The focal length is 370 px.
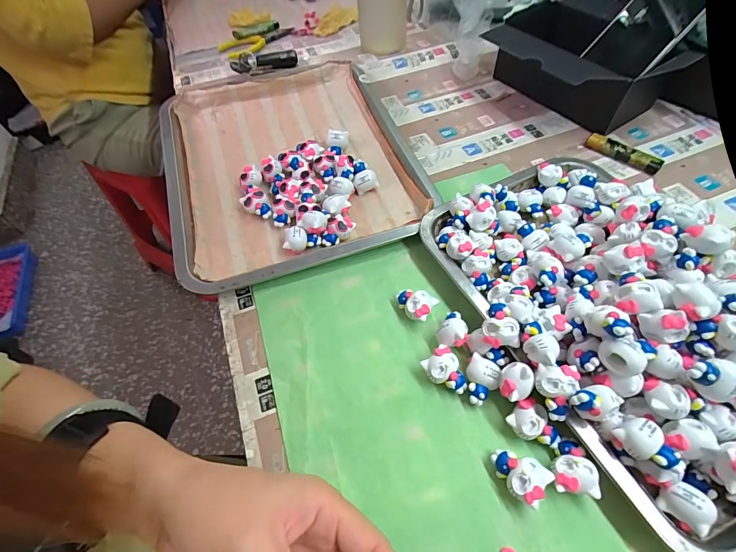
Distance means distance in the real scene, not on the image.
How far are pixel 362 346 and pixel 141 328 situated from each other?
1.177 metres

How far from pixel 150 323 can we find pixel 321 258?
3.700 ft

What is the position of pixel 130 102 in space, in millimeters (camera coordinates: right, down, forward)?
(-523, -382, 806)

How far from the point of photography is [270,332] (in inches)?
12.31

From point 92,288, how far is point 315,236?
4.567 feet

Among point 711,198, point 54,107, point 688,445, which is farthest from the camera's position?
point 54,107

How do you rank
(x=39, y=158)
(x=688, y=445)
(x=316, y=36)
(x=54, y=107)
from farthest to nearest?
(x=39, y=158)
(x=54, y=107)
(x=316, y=36)
(x=688, y=445)

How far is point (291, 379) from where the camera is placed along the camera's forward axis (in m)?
0.287

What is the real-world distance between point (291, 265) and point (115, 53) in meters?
0.800

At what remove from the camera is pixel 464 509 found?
232mm

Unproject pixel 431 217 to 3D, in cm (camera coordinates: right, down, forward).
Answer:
(6.1, -5.6, 35.3)

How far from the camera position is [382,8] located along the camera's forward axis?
1.907 feet

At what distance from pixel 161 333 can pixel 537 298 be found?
1218mm

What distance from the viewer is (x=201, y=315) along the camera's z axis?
1.235 meters

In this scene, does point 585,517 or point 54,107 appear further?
point 54,107

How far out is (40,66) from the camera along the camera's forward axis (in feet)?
2.296

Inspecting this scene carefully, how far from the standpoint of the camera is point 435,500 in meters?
0.236

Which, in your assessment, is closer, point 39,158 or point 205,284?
point 205,284

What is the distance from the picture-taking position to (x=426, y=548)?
0.726ft

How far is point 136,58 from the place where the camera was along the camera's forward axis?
825mm

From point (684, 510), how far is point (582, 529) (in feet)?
0.187

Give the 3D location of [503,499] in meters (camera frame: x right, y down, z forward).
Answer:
(0.087, 0.144, 0.235)

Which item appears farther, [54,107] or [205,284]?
[54,107]
